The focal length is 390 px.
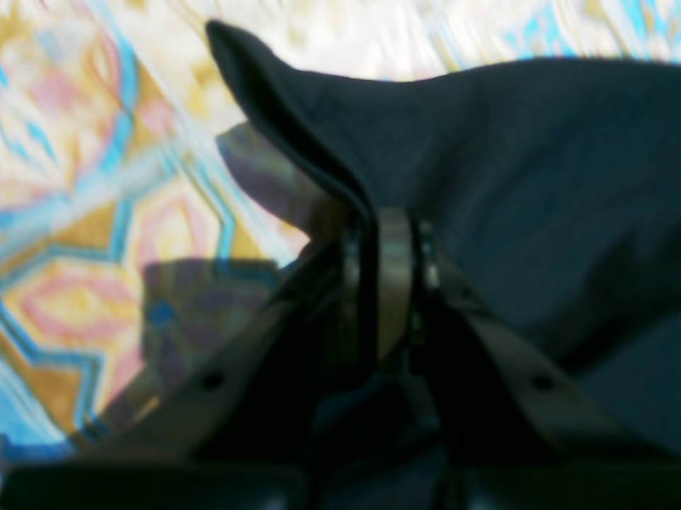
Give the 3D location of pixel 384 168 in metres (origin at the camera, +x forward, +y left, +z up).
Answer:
(0.138, -0.016, 0.031)

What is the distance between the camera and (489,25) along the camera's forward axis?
154mm

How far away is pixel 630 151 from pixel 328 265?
14.9 cm

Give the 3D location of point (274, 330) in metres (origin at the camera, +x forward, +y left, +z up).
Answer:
(0.079, 0.013, -0.015)

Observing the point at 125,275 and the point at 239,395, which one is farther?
the point at 125,275

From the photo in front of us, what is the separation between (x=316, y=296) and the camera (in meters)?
0.09

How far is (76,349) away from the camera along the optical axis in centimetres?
13.3

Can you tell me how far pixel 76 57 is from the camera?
0.14 m

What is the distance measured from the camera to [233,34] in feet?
0.46

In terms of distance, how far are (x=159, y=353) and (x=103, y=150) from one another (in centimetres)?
6.9

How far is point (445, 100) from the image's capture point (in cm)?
14.3

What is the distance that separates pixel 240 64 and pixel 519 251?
0.408 ft

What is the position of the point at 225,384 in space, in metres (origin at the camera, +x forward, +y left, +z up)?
(0.065, 0.018, -0.021)

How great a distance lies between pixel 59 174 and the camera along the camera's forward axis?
0.440ft

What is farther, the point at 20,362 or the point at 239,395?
the point at 20,362

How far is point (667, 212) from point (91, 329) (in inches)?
9.08

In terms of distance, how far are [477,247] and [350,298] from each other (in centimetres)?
7.2

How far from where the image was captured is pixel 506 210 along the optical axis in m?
0.14

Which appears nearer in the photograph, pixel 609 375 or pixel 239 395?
pixel 239 395

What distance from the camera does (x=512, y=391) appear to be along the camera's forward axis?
0.06 metres

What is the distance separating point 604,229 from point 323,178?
4.72 inches
